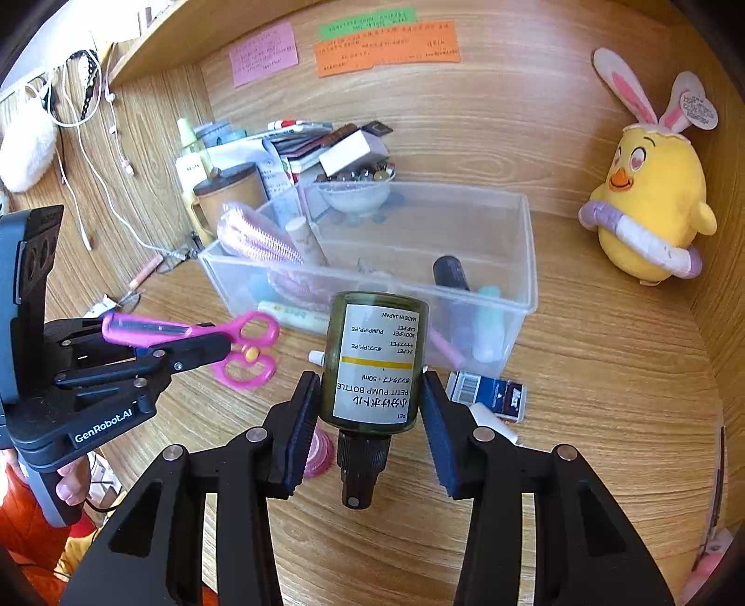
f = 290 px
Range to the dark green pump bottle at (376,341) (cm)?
10.2 centimeters

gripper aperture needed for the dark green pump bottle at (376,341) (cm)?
3.7 centimeters

